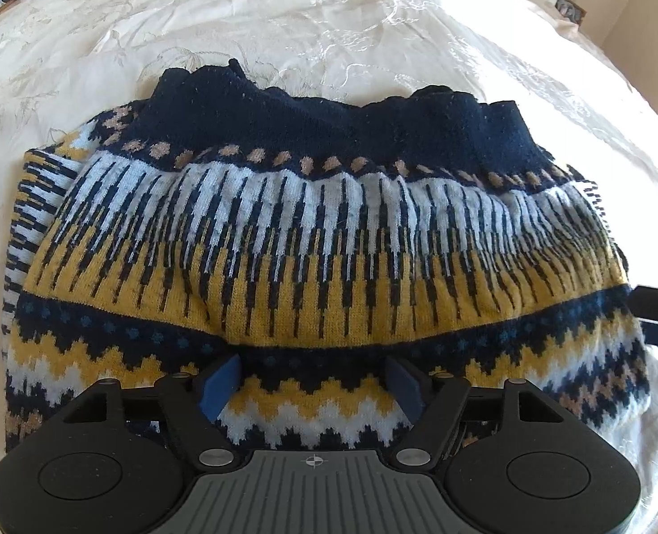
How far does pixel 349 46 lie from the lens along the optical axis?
256mm

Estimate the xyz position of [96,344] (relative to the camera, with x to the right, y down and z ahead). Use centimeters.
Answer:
(-10.0, 3.2, 11.6)

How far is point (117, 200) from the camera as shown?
14.7cm

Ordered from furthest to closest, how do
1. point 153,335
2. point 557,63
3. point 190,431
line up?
point 557,63
point 153,335
point 190,431

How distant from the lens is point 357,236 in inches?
6.12

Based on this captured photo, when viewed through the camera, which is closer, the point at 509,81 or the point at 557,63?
the point at 509,81

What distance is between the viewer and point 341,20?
0.937ft

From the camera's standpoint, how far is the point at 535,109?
273 mm

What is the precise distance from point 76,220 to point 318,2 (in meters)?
0.368

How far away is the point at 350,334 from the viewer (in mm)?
136

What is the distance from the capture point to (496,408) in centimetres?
8.3

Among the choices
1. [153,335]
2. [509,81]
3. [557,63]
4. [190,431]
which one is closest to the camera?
[190,431]

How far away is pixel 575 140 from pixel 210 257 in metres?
0.362

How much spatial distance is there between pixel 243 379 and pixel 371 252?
0.261 ft

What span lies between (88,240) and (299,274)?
109mm

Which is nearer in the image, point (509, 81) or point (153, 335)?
point (153, 335)

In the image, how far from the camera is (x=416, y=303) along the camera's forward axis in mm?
145

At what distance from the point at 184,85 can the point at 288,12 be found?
196mm

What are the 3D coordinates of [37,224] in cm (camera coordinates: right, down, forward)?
(-16.1, -2.7, 13.2)

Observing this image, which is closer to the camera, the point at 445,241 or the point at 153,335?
the point at 153,335

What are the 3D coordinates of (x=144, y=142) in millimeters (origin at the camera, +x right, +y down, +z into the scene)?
(-106, -74, 163)

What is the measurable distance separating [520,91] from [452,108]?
0.175 meters

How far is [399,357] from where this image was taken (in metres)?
0.127
